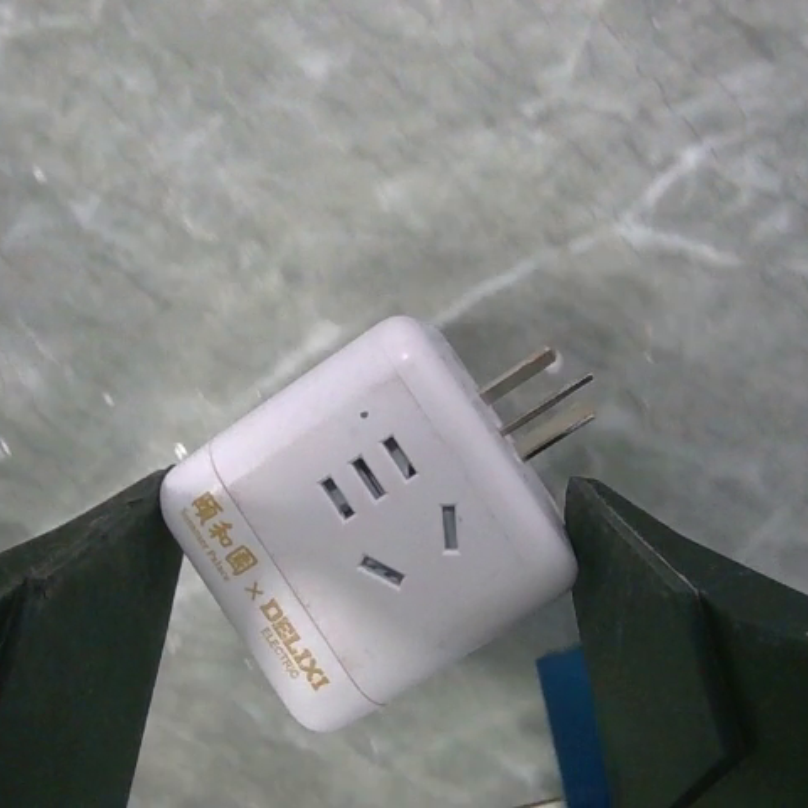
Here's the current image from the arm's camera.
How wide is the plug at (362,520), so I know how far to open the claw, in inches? 2.1
